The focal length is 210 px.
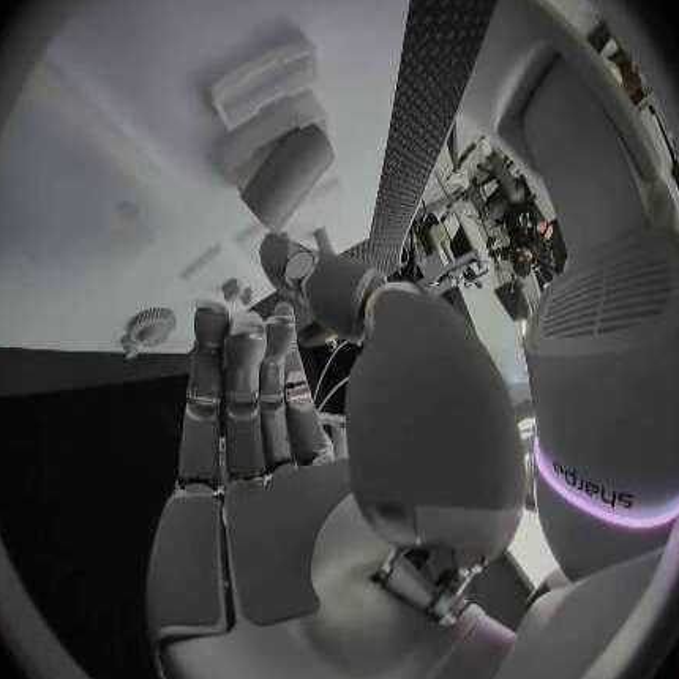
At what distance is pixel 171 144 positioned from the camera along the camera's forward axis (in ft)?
0.254

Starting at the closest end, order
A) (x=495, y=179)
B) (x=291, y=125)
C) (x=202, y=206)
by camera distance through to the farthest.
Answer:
1. (x=291, y=125)
2. (x=202, y=206)
3. (x=495, y=179)

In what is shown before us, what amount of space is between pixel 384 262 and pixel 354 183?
0.343 m

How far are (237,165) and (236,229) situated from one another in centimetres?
8.2

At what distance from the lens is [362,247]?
37.1 centimetres

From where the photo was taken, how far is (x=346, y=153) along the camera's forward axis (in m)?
0.159

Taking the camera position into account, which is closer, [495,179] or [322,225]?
[322,225]

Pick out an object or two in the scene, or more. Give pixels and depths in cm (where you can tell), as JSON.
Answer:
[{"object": "gear", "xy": [147, 329], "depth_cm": 18.9}, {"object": "grey bar", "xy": [286, 177], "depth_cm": 11.3}, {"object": "board", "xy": [101, 152]}]

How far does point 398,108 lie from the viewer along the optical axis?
0.138 metres

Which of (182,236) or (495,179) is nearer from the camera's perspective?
(182,236)

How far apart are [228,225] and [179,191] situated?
0.058 m

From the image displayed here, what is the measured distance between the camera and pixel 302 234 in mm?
239

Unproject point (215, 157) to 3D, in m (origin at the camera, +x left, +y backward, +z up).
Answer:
(0.080, -0.104, 0.095)

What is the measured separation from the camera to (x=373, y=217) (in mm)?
297

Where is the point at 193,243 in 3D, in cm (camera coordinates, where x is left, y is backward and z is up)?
(13.0, -15.5, 6.9)

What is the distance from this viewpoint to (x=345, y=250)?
344mm

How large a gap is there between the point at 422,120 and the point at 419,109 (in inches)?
0.64

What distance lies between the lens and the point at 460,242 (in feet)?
4.351
